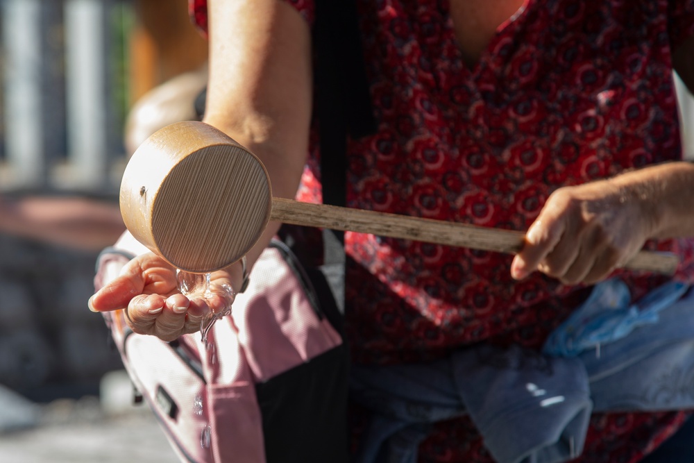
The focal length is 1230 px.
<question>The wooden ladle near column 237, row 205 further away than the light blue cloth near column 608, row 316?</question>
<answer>no</answer>
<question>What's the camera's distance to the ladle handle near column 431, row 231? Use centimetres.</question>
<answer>Roughly 86.7 cm from the viewpoint.</answer>
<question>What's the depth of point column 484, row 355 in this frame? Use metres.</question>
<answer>0.995 m.</answer>
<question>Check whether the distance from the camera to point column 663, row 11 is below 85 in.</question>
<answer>yes</answer>
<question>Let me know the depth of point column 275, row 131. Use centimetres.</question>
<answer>87.2 cm from the camera.</answer>
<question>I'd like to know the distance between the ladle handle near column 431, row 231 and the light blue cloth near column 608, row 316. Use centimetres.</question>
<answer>The distance is about 21.4 cm.</answer>
